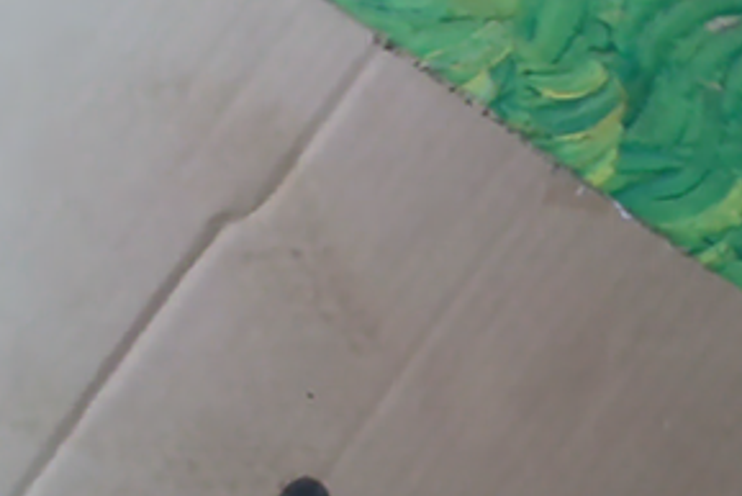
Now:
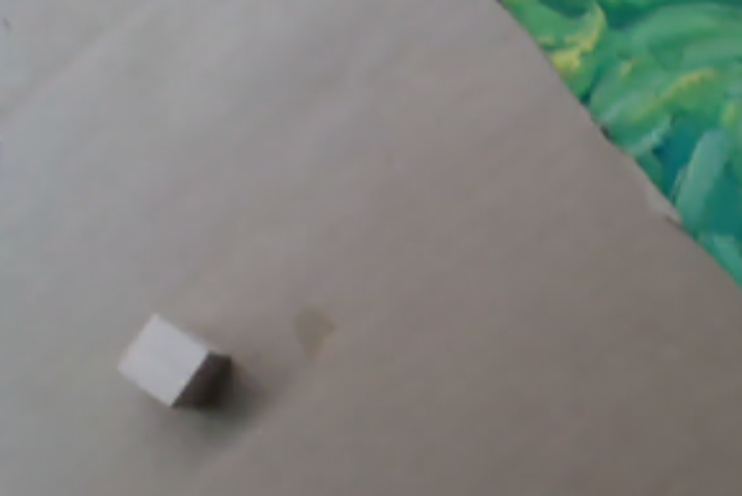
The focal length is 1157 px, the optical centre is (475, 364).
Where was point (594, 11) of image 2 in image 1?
out of view
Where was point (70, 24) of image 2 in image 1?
[362, 382]
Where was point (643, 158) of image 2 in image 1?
out of view
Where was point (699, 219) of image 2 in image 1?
out of view
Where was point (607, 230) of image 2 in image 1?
out of view
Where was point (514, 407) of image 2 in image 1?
out of view
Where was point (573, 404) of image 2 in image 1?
out of view
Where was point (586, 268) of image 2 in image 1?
out of view
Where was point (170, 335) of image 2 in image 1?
out of view
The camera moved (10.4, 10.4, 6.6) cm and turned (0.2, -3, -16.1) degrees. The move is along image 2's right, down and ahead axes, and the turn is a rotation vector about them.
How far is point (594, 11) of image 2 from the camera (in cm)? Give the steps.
In image 1: out of view, so can't triangulate
Depth by eye ≈ 34.7 cm
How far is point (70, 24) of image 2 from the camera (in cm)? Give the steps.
In image 1: (362, 382)
Lens distortion: small
With the camera's turn undone = (362, 382) rotated by (-0.2, 3, 16.1) degrees = (421, 362)
Parallax in x = 421 - 70 = 351 px
Pixels from centre = 421 - 475 = -54 px
Depth = (focal length · move right - pixels from centre · move ahead) / parallax = (1157 · 10.4 - (-54) · 6.6) / 351 = (12032.8 - (-356.4)) / 351 = 12389.2 / 351 = 35.3 cm
